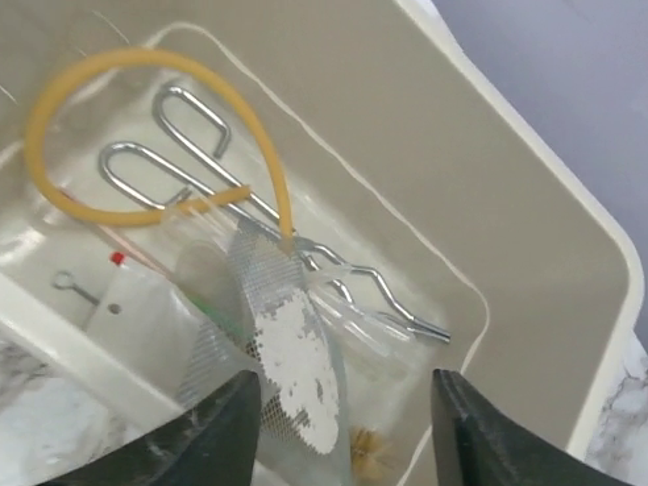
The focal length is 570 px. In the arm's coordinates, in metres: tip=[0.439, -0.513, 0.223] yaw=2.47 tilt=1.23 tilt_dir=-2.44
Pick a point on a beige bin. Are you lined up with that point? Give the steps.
Beige bin: at (435, 191)
Going straight down, the gripper lands at: (192, 439)
Gap right in the image ≈ 0.105 m
Gap up in the image ≈ 0.137 m
Image right, in the arm's axes = (cos(yaw), sin(yaw)) = (cos(2.47), sin(2.47)) = (-0.783, 0.622)
Image up, in the arm's axes = (-sin(yaw), cos(yaw)) = (-0.622, -0.783)
Move = gap right · image right + gap up · image up = 0.105 · (-0.783, 0.622) + 0.137 · (-0.622, -0.783) = (-0.167, -0.042) m
Target = tip + move = (0.439, -0.513) + (-0.167, -0.042) = (0.272, -0.555) m
Length of the move = √((-0.167)² + (-0.042)²) = 0.172 m
Lined up (within 0.02 m)? 0.172 ≥ 0.02, so no
